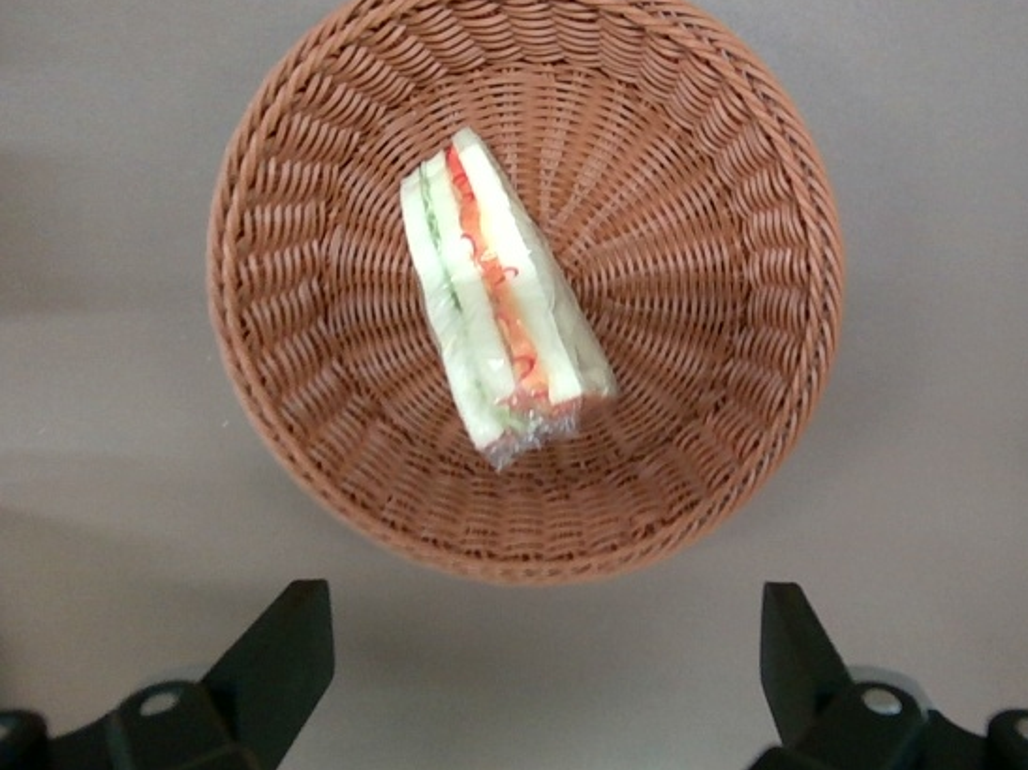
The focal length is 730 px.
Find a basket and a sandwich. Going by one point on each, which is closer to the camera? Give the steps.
Basket: at (732, 181), depth ≈ 36.0 cm
Sandwich: at (497, 318), depth ≈ 28.3 cm
Comparison: 28.3 < 36.0
Closer to the camera: sandwich
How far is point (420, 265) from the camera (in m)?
0.313
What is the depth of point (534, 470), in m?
0.403
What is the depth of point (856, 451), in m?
0.415
